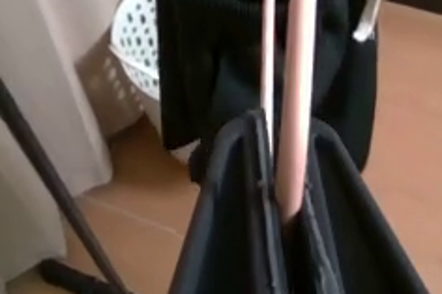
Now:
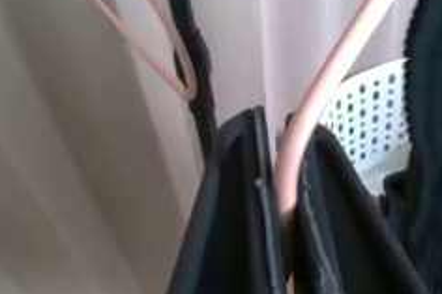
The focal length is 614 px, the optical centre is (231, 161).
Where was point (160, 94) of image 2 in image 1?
out of view
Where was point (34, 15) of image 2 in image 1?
out of view
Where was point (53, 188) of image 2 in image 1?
out of view
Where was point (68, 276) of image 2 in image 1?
out of view
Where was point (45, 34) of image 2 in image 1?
out of view
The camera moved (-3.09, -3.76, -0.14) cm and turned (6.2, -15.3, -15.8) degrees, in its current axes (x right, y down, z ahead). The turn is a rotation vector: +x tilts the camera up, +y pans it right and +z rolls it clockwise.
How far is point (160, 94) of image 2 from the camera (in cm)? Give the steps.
Match in image 1: out of view, so can't triangulate
Estimated depth: about 83.5 cm
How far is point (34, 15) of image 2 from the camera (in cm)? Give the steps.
Match in image 1: out of view, so can't triangulate
Estimated depth: about 67.5 cm
